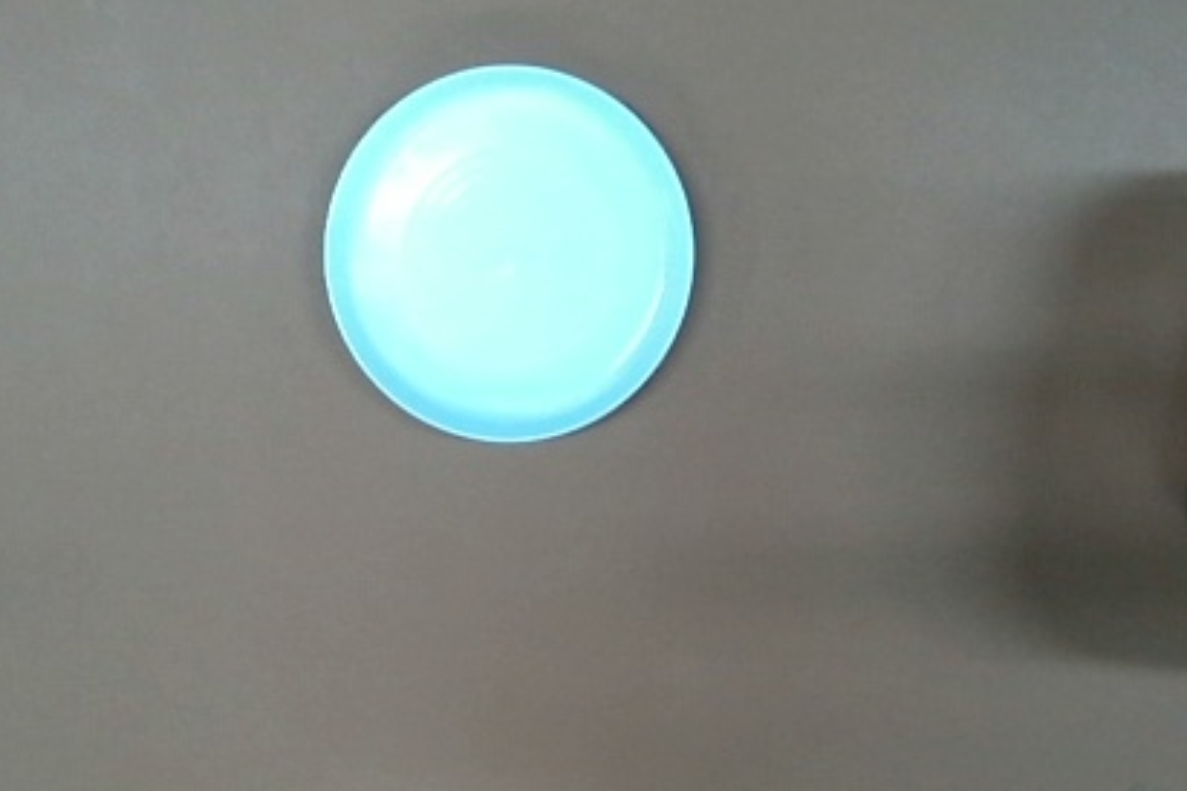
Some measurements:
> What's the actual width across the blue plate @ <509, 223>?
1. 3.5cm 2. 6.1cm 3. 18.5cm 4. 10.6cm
3. 18.5cm
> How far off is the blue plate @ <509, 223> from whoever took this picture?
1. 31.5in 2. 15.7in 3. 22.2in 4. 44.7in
3. 22.2in
